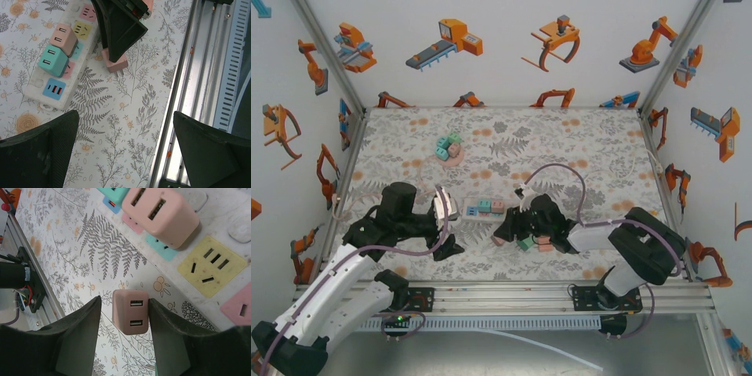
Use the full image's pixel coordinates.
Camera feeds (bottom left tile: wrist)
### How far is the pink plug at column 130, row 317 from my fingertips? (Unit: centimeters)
2 centimeters.

